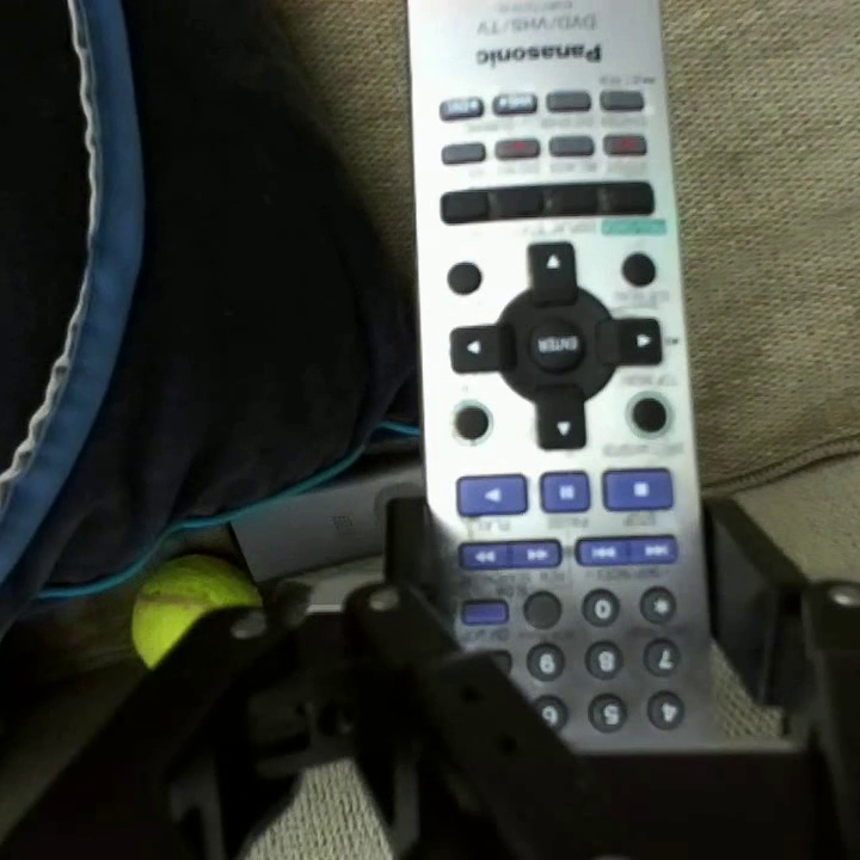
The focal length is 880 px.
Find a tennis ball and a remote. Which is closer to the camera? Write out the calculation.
Tennis ball: pixel (196, 583), depth ≈ 41.9 cm
Remote: pixel (558, 404), depth ≈ 16.8 cm
Comparison: 16.8 < 41.9
Answer: remote
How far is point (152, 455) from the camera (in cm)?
26.5
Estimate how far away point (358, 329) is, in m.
0.32
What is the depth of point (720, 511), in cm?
15.6
